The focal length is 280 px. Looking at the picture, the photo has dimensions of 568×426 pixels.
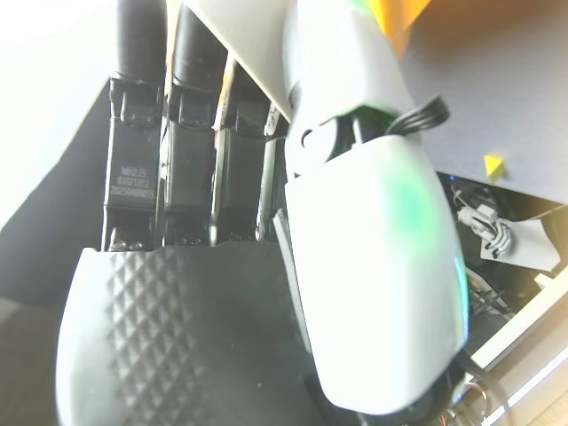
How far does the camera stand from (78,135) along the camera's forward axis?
48.1 cm

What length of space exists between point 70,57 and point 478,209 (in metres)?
1.353

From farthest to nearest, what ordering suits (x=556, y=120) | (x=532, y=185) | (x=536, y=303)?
(x=536, y=303), (x=532, y=185), (x=556, y=120)

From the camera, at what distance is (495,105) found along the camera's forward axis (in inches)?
13.12

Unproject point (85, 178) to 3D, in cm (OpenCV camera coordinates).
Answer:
(-38.2, -9.6, 52.6)

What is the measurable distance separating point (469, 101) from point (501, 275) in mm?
1824

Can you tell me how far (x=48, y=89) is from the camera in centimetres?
42.8

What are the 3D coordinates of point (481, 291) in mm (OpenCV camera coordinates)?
(1302, 416, 1830)

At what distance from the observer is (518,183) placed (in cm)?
43.9

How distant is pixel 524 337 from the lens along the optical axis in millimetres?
488

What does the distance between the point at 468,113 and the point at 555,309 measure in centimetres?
39.6

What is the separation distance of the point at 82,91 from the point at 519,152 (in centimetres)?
67.9

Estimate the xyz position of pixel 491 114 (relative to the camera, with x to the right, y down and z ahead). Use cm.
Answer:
(26.7, -14.8, 35.3)

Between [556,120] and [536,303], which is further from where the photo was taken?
[536,303]

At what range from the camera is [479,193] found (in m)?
1.084

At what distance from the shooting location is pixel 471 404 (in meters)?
0.468

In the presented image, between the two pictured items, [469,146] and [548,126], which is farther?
[469,146]

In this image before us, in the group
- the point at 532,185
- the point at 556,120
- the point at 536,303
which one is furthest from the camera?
the point at 536,303

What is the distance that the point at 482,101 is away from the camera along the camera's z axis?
1.131 feet

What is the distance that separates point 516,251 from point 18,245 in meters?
1.630

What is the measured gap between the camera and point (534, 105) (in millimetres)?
287

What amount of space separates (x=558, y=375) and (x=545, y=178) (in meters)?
0.317

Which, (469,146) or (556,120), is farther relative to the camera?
(469,146)
